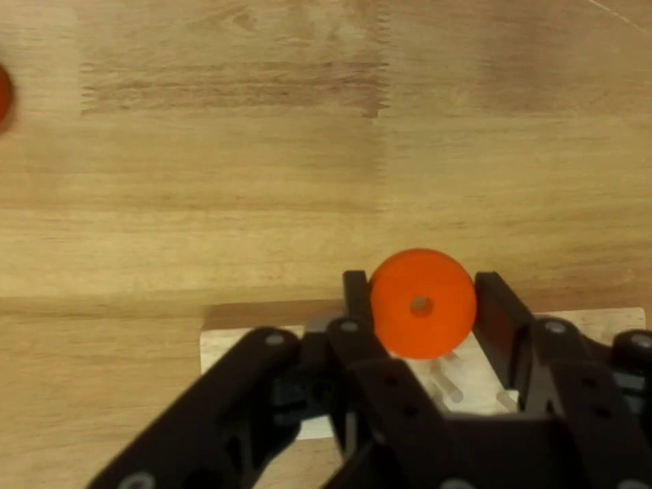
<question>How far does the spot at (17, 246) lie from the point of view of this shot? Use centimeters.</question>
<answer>Along the camera's viewing axis, the spot at (17, 246) is 21.6 cm out.</answer>
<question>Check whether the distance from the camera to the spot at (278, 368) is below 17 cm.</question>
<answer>Yes.</answer>
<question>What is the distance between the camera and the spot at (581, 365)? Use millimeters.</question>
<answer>Seen from the camera, the spot at (581, 365) lies at a depth of 102 mm.</answer>
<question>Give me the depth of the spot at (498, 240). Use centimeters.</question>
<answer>The spot at (498, 240) appears at a camera distance of 24.3 cm.</answer>
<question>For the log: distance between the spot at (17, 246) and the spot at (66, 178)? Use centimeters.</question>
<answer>Taking depth into account, the spot at (17, 246) and the spot at (66, 178) are 3.6 cm apart.</answer>
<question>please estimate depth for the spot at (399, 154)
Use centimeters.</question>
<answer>Along the camera's viewing axis, the spot at (399, 154) is 23.3 cm out.</answer>
